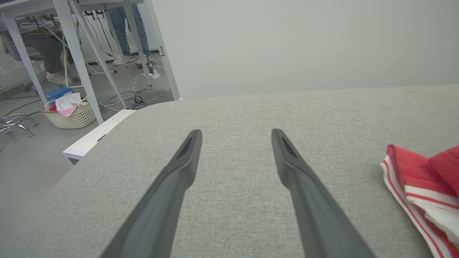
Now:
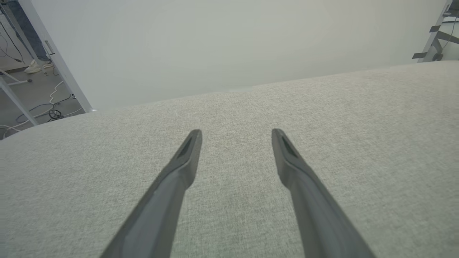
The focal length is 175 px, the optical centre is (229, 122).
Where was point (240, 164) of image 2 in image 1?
[305, 133]
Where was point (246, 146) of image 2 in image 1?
[308, 125]
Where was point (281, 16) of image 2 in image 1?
[341, 34]
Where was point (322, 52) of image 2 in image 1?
[377, 67]
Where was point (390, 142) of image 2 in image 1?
[408, 134]
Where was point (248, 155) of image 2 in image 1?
[310, 129]
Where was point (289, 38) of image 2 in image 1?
[346, 52]
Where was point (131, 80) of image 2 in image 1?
[211, 78]
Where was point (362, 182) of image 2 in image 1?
[380, 150]
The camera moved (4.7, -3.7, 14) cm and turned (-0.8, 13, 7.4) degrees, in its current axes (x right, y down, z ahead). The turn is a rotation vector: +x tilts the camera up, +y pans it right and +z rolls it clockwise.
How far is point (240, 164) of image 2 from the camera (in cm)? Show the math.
Same point in image 1: (305, 133)
Lens distortion: small
Without the rotation = (305, 133) rotated by (0.8, -13, -7.4) degrees = (262, 123)
Disparity in y = 123 - 164 = -41 px
Pixels from centre = 123 - 122 = 1 px
Depth = (focal length * move down - pixels from centre * move ahead) / disparity = (175 * (-3.7) - 1 * 14) / (-41) = (-647.5 - 14) / (-41) = -661.5 / (-41) = 16.1 cm
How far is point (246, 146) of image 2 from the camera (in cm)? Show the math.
Same point in image 1: (308, 125)
Lens distortion: small
Without the rotation = (308, 125) rotated by (0.8, -13, -7.4) degrees = (264, 115)
Disparity in y = 115 - 146 = -31 px
Pixels from centre = 115 - 122 = -7 px
Depth = (focal length * move down - pixels from centre * move ahead) / disparity = (175 * (-3.7) - (-7) * 14) / (-31) = (-647.5 - (-98)) / (-31) = -549.5 / (-31) = 17.7 cm
